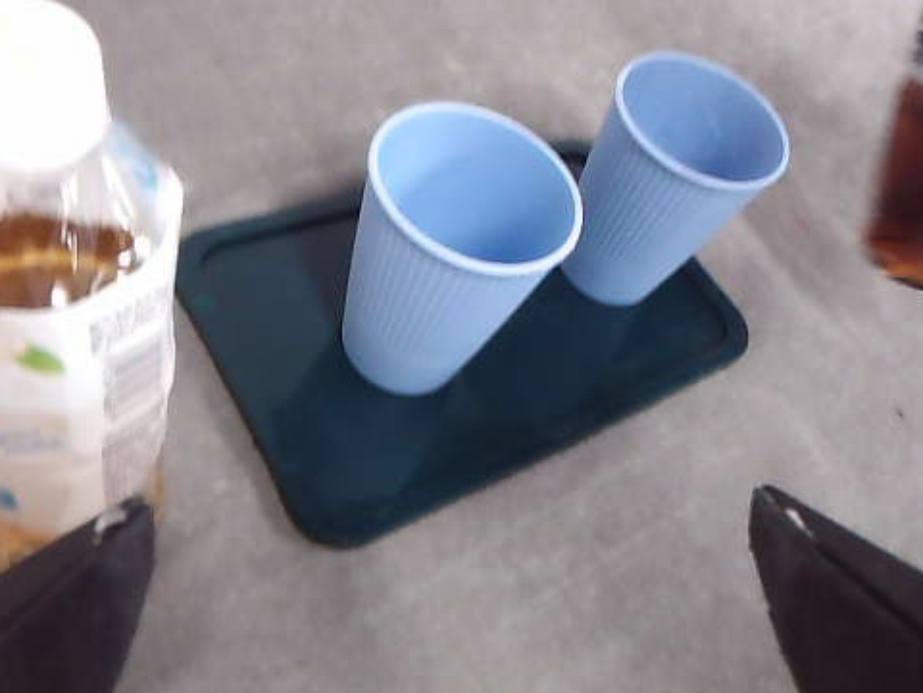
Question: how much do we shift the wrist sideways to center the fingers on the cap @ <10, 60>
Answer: Left by 3.2 inches.

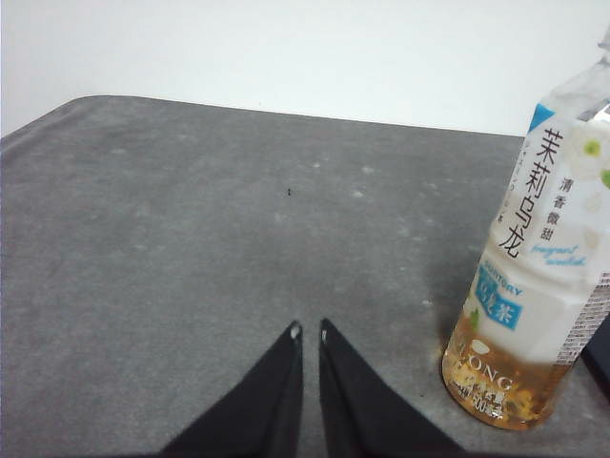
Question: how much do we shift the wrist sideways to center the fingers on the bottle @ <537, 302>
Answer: Right by 4.0 inches.

